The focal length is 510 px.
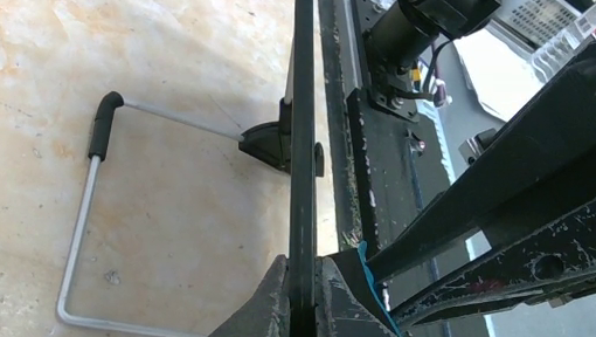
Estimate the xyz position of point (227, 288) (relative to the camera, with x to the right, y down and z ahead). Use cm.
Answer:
(-4.4, 7.5, 31.3)

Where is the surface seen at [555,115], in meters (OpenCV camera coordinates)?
(0.075, -0.015, 0.147)

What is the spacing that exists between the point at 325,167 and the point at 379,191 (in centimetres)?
5.9

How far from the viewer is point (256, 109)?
0.428 m

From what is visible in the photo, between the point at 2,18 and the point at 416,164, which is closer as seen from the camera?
the point at 2,18

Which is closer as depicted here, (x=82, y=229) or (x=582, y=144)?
(x=582, y=144)

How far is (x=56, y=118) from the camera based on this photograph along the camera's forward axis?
312 mm

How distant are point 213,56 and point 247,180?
4.84 inches

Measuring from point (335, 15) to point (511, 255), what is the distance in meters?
0.502

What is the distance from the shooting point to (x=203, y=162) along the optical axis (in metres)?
0.362

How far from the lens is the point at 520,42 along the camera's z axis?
3.286 feet

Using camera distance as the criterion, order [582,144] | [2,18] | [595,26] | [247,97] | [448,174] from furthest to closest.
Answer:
[595,26], [448,174], [247,97], [2,18], [582,144]

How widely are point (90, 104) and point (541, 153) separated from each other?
10.98 inches

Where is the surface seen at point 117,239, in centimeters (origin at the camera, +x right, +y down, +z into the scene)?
(-10.4, 4.1, 29.0)

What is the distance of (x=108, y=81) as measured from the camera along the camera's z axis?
352 mm

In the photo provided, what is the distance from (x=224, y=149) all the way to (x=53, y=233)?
0.470ft

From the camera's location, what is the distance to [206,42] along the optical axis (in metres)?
0.438

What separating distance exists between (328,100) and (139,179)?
24.8 cm

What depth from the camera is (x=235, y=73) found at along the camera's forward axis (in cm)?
43.9

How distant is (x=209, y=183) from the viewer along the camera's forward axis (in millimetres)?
353

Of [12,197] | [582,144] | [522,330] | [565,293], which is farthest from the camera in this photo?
[522,330]

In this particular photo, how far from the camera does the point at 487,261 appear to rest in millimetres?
163

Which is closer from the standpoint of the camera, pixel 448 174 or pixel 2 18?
pixel 2 18
